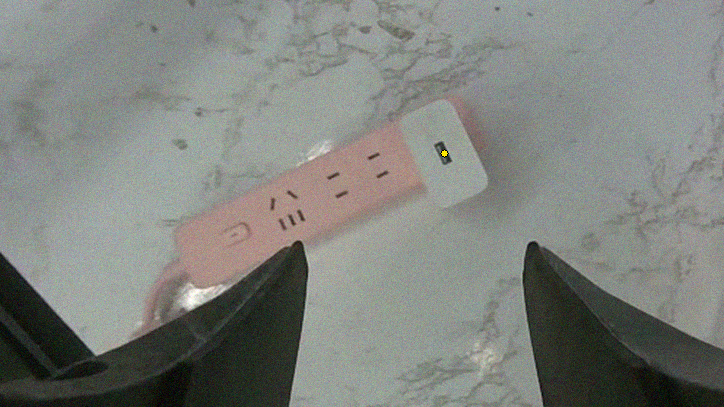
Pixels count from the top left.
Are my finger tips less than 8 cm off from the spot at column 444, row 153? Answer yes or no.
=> No
